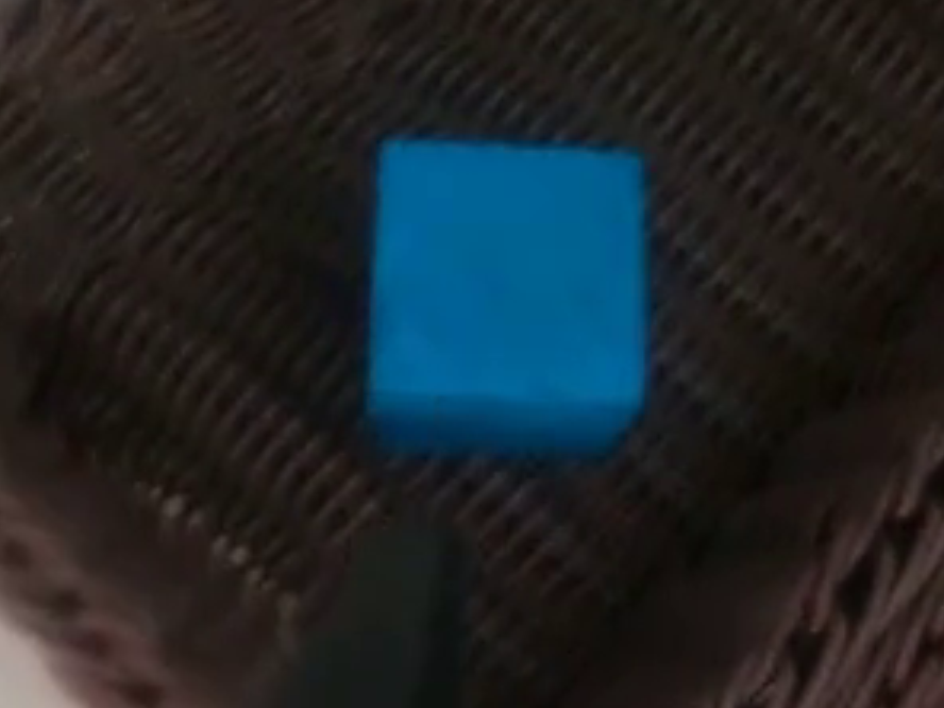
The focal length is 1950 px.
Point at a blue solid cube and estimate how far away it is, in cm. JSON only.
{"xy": [505, 310], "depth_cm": 35.1}
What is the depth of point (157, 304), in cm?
40.8
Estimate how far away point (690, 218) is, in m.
0.420
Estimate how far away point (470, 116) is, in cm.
42.9
